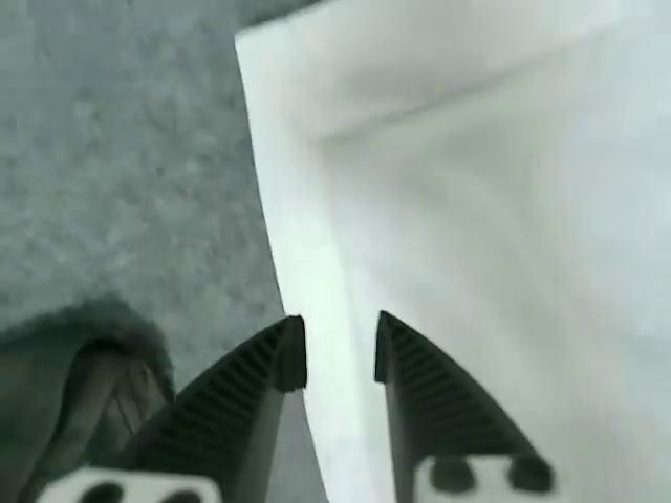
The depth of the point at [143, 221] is 19 cm.
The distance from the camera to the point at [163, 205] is 19 cm.
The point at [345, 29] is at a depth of 17 cm.
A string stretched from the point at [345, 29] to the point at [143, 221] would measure 11 cm.
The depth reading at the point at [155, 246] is 19 cm.
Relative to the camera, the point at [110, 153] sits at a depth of 19 cm.
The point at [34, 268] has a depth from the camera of 20 cm.
